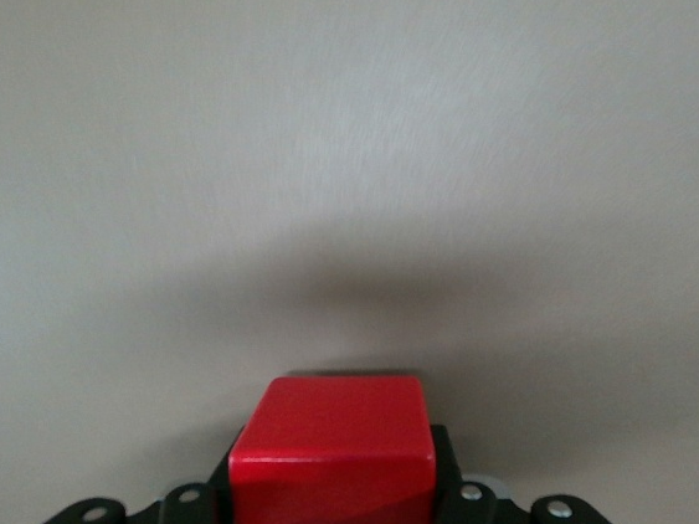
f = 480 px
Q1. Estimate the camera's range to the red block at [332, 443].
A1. I'd estimate 11.7 cm.

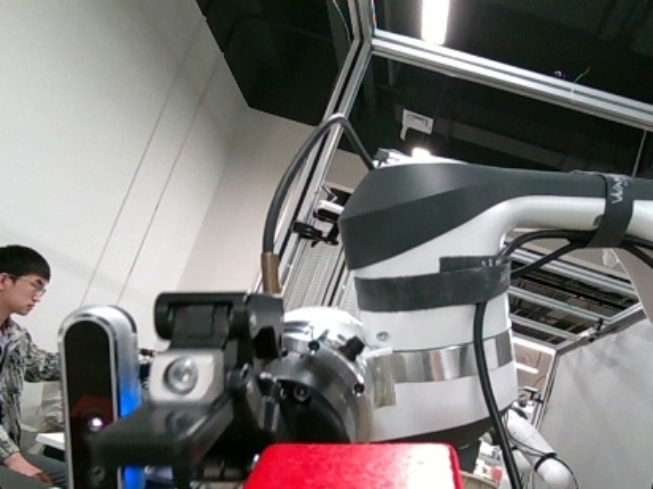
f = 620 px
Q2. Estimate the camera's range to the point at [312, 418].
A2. I'd estimate 28.7 cm.

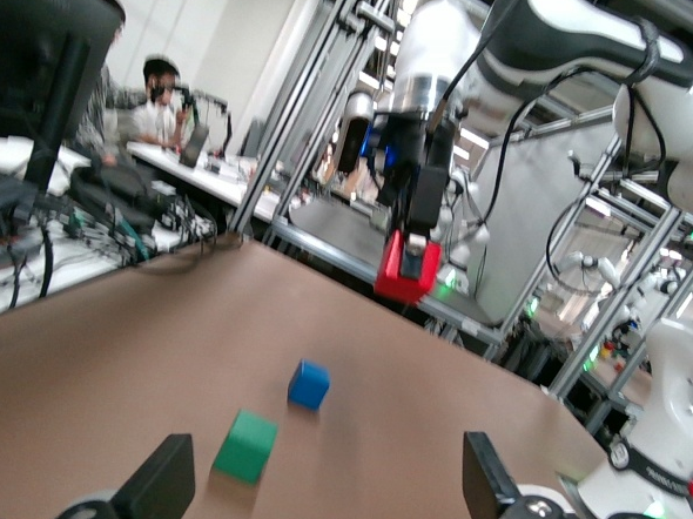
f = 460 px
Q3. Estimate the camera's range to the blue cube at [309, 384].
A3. I'd estimate 67.4 cm.

